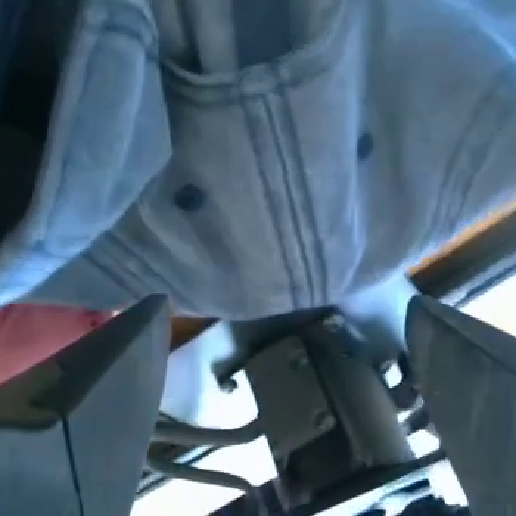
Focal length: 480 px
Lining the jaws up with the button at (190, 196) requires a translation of 2.7 cm to the left and 1.9 cm up.
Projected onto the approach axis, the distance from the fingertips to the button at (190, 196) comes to 5.0 cm.
